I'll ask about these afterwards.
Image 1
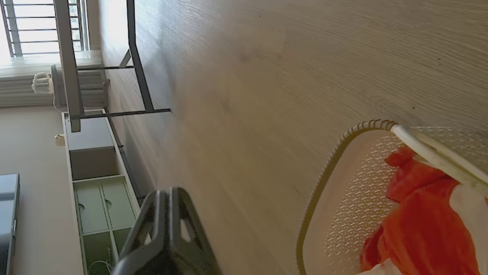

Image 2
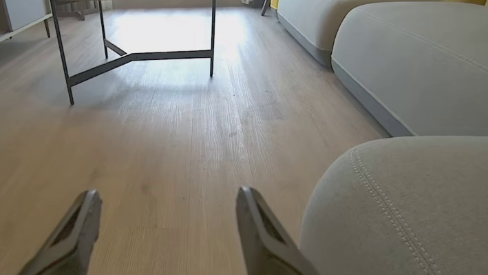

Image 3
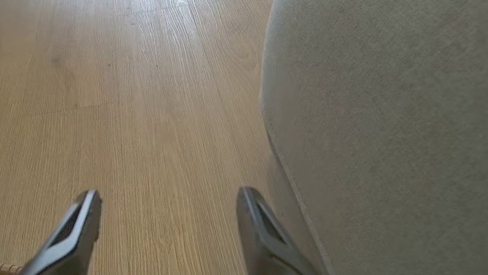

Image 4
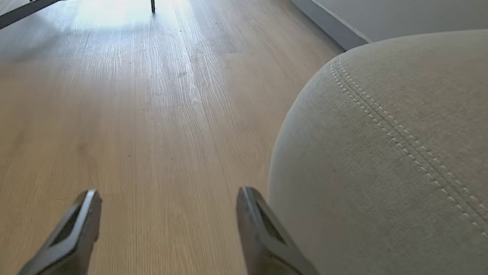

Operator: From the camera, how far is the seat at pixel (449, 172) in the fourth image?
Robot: I'd estimate 0.22 metres.
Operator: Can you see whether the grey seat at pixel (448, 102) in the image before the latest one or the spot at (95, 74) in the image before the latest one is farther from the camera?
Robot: The spot at (95, 74) in the image before the latest one, it's more distant.
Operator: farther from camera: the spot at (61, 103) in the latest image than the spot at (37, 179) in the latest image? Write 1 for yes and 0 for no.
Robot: 1
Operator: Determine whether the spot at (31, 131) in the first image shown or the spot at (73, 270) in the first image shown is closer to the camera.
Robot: The nearer one is the spot at (73, 270) in the first image shown.
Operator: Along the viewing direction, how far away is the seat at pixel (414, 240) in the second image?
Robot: Maybe 0.35 metres.
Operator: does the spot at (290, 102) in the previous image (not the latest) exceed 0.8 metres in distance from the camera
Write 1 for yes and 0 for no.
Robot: 0
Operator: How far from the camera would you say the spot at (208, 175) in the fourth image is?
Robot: Roughly 0.68 metres from the viewpoint.
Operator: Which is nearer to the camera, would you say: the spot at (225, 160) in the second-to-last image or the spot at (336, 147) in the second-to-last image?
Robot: Looks like the spot at (336, 147) in the second-to-last image.
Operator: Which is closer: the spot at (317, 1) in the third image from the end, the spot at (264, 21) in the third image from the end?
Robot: The spot at (317, 1) in the third image from the end, it seems.
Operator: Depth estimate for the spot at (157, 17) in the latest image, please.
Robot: It's roughly 1.35 metres from the lens.
